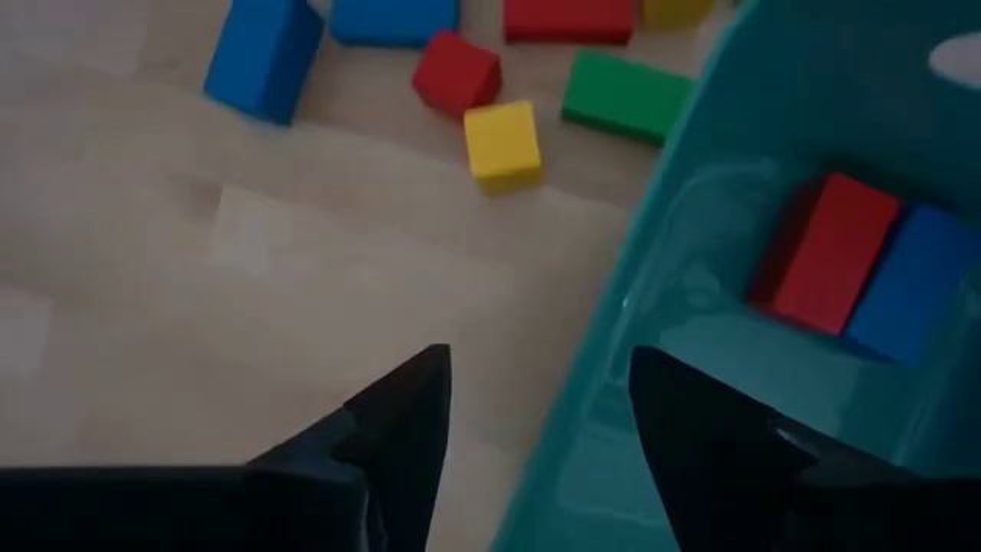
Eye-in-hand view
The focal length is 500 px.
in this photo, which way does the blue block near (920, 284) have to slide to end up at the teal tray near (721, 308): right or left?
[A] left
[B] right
[A]
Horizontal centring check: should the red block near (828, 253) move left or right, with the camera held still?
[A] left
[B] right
[A]
